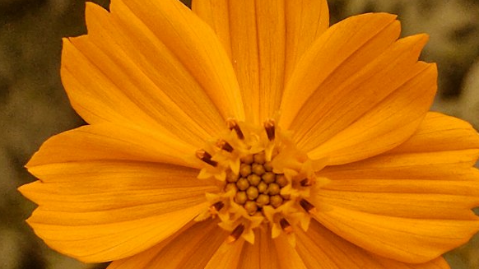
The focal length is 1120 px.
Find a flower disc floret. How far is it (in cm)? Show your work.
Pixel: (256, 181)
Opposite edges: (220, 136), (303, 230)
Span in the image = √((303 − 220)² + (230 − 136)²) = 125 px
Actual span ≈ 1.4 cm
Distance from the camera = focal length × actual span ÷ span in the image = 1120 × 1.4 ÷ 125 = 12.5 cm
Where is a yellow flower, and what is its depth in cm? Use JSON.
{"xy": [259, 189], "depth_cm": 12.8}
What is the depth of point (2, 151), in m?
0.219
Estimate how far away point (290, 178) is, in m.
0.128
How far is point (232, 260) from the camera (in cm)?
12.6
